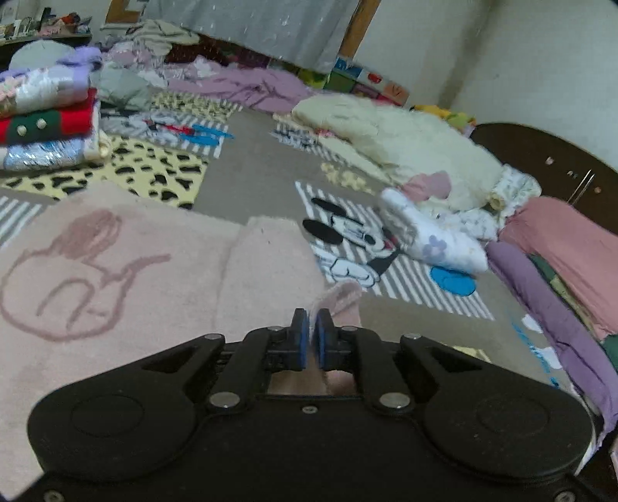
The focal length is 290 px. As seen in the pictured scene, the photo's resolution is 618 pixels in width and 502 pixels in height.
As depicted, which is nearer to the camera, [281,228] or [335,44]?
[281,228]

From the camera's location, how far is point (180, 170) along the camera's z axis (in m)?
0.420

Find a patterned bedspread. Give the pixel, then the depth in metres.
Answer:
(251, 170), 0.531 metres

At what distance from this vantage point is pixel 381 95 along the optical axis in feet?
5.047

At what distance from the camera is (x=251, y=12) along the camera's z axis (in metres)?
1.103

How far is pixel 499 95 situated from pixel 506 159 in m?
0.510

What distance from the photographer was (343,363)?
9.5 centimetres

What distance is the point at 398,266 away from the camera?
450mm

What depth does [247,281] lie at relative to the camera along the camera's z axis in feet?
0.872

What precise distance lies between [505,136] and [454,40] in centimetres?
87.1

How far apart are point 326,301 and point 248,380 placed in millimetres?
95

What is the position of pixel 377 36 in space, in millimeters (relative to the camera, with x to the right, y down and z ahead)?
(397, -1254, 1331)

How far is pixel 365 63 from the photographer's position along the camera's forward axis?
56.28 inches

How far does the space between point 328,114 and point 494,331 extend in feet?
2.904

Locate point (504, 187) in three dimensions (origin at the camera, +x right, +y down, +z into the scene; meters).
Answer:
(0.711, -0.223, 0.867)

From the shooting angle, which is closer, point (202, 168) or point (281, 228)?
point (281, 228)

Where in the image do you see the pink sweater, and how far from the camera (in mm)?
(116,263), 218 mm

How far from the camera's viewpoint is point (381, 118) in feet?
2.928

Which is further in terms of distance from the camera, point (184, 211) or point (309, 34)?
point (309, 34)
